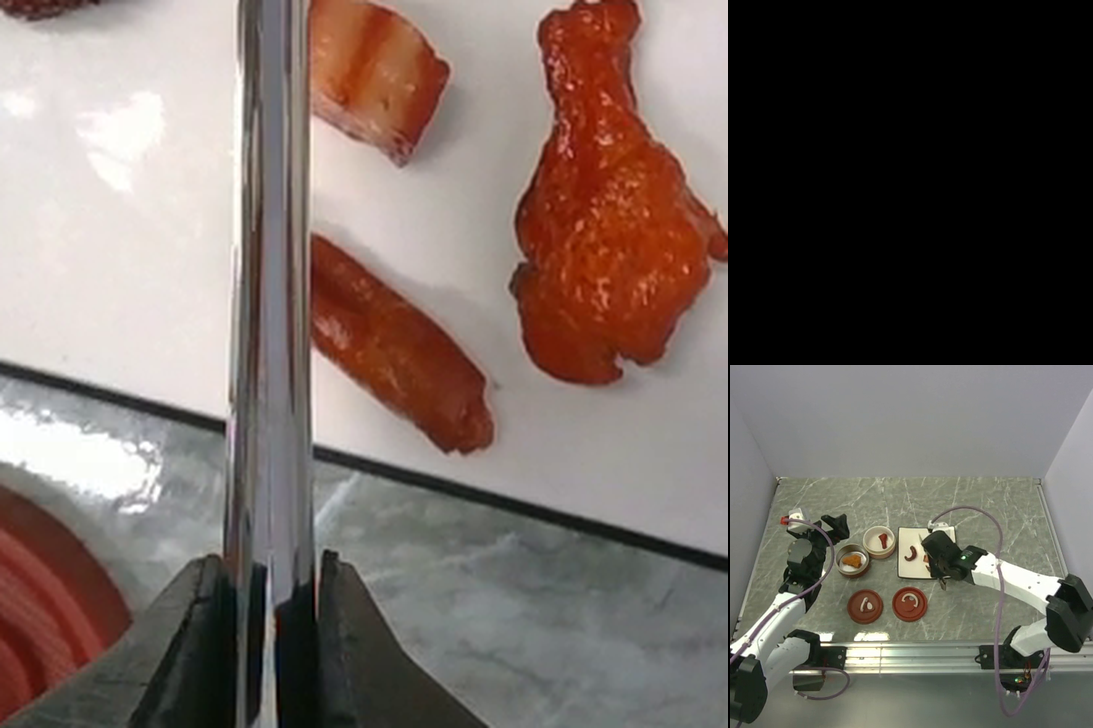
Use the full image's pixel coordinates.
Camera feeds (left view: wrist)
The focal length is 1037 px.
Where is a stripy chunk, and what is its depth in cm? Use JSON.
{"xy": [372, 67], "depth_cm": 19.4}
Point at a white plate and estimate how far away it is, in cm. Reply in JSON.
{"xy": [0, 176], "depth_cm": 21.3}
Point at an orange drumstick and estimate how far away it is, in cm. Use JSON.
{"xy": [608, 201], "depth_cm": 19.0}
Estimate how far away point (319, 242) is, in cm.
21.0
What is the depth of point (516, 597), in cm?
24.3
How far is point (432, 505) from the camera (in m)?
0.24
